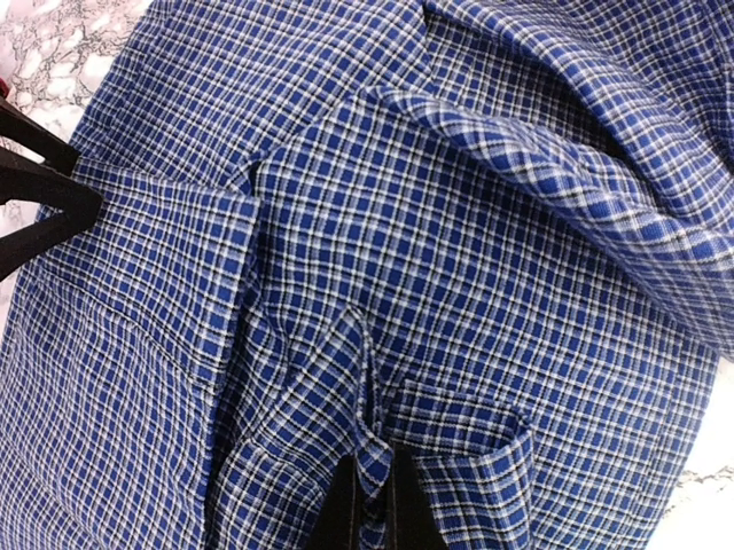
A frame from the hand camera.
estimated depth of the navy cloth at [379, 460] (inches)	3
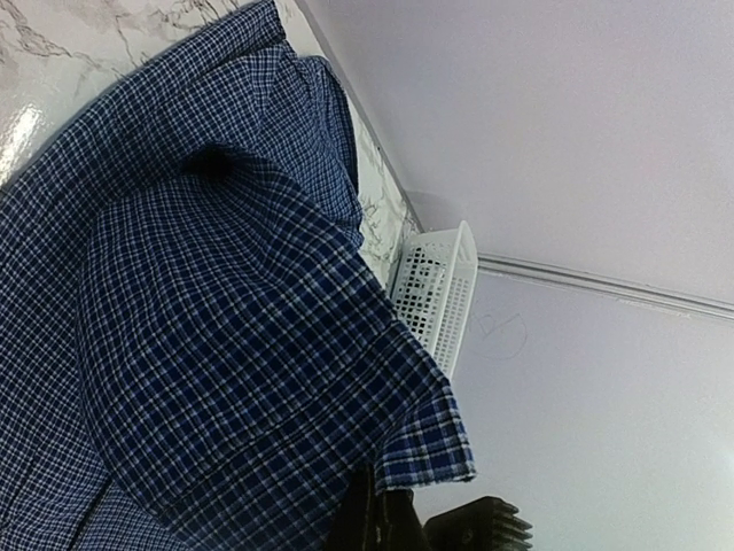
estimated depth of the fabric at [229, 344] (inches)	4
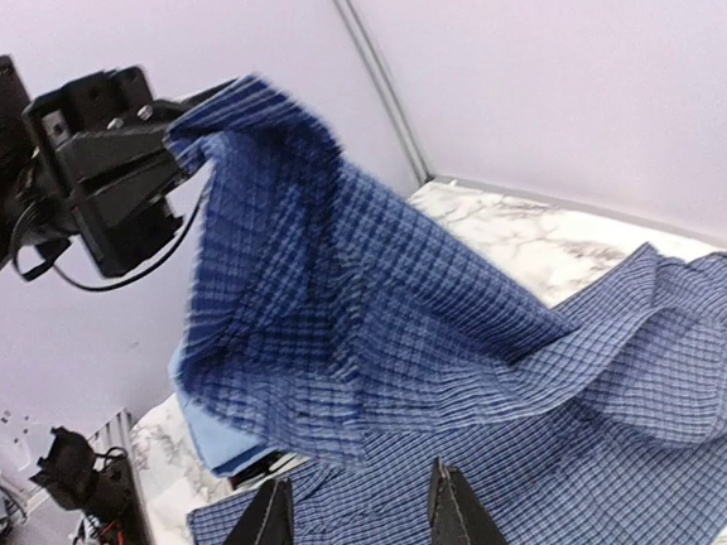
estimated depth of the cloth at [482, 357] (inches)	10
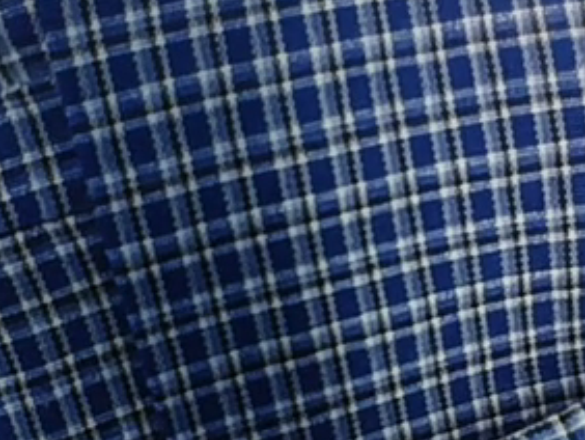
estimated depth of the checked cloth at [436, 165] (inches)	4
